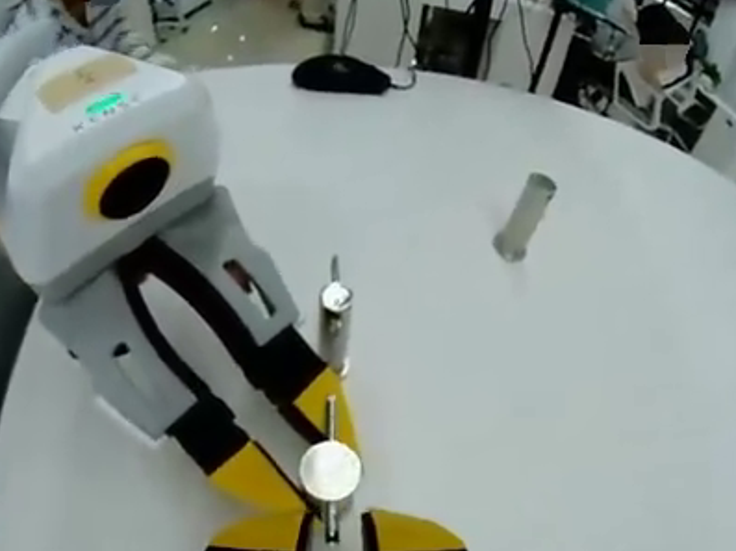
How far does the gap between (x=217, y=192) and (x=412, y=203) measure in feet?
0.585

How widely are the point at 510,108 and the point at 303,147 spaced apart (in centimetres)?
28.9

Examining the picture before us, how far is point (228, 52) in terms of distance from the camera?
2.495 meters

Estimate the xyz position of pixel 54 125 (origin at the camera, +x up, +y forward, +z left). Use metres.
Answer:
(0.038, 0.062, 0.067)

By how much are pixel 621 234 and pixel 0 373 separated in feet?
1.704

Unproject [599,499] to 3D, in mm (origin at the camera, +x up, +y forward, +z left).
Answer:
(-117, 166, -135)

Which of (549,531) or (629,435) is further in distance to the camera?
(629,435)

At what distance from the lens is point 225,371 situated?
191mm

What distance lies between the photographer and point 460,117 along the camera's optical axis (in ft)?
1.332

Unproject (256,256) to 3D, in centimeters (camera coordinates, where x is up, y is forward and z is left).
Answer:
(0.8, 14.7, 4.2)

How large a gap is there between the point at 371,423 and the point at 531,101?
1.646 feet

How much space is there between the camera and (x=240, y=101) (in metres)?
0.386

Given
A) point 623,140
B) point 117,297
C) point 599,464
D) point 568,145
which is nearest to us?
point 117,297

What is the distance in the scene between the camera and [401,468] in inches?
6.69

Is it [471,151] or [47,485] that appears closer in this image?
[47,485]

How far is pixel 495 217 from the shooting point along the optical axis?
0.298 m

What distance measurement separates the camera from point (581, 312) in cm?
24.8

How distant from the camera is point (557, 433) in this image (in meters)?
0.190

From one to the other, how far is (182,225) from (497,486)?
0.608 ft

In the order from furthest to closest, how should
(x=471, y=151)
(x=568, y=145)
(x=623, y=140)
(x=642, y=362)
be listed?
(x=623, y=140)
(x=568, y=145)
(x=471, y=151)
(x=642, y=362)

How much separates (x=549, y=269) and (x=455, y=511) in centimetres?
18.5

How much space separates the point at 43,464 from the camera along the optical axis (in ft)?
0.453
